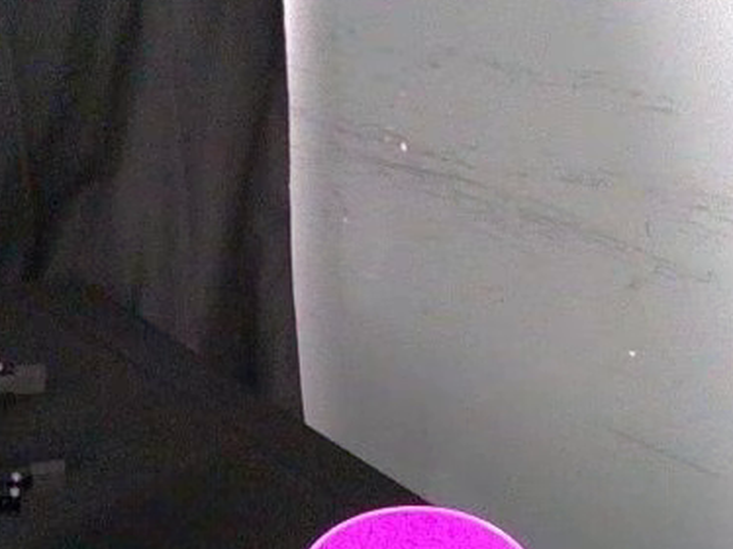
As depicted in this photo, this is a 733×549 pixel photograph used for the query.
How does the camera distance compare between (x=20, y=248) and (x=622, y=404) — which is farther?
(x=20, y=248)

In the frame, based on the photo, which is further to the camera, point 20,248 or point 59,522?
point 20,248

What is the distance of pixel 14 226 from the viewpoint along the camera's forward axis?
0.883 metres

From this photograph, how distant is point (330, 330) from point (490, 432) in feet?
0.918

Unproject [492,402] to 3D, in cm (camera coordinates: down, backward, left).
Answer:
(15.0, -89.4, -14.7)

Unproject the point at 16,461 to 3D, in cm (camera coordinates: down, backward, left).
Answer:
(14.9, -60.2, 27.8)

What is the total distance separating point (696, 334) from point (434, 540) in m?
0.619

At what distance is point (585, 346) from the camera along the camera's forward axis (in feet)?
2.588

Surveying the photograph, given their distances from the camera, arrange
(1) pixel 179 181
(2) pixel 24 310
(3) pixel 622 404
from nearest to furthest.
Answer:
(3) pixel 622 404
(2) pixel 24 310
(1) pixel 179 181

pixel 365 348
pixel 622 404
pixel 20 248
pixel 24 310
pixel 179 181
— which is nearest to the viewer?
pixel 622 404

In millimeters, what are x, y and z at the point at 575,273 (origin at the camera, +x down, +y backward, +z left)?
(0, -779, -210)

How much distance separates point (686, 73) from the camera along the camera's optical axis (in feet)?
2.176

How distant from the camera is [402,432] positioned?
101.8cm

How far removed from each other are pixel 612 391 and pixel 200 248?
0.531 meters

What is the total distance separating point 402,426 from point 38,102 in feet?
1.925

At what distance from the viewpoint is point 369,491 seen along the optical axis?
0.584 meters

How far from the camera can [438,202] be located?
88.3 cm

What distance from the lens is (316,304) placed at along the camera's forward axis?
1.077 meters

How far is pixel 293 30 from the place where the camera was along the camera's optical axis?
98.6cm

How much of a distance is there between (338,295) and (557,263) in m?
0.344

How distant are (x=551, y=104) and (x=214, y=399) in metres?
0.425

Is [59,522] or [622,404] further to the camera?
[622,404]

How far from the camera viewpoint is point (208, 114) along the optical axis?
0.936 m
